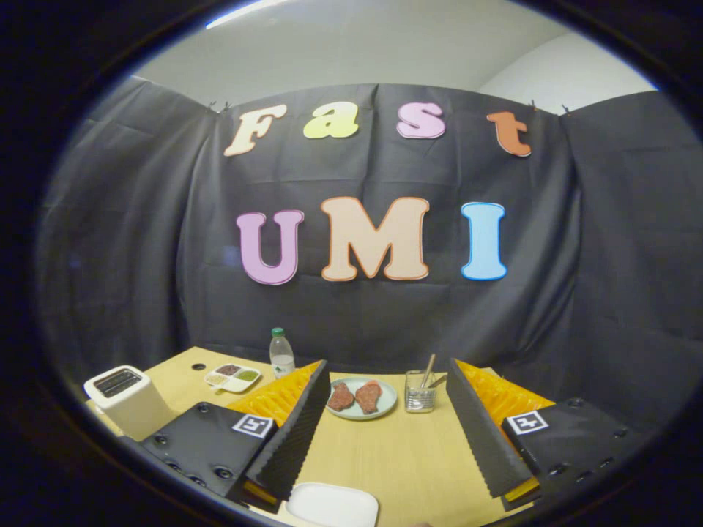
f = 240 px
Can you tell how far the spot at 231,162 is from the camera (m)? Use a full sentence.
Along the camera's viewing axis, the spot at 231,162 is 0.911 metres out.
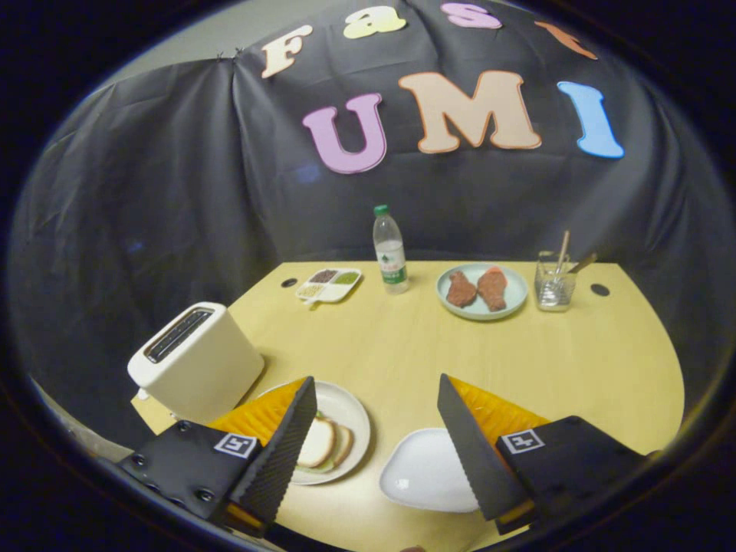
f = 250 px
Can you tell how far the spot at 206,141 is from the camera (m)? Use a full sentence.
Along the camera's viewing axis, the spot at 206,141 is 0.678 metres out.
